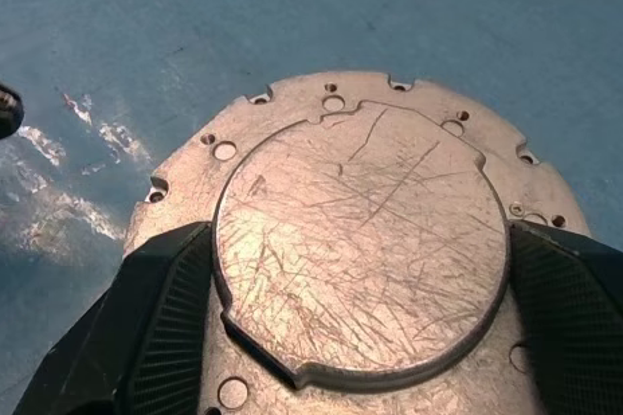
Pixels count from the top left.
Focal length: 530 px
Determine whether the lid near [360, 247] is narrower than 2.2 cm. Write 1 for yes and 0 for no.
0

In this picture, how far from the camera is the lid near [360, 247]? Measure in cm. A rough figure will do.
It's 10 cm away.

